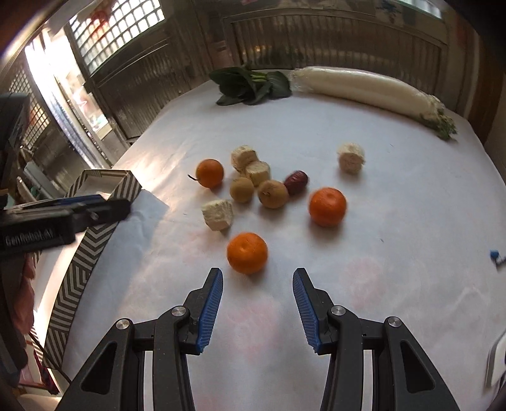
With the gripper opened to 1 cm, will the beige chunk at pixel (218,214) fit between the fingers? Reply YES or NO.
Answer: NO.
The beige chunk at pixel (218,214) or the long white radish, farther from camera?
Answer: The long white radish.
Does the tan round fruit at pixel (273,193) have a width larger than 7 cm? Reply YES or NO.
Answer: NO.
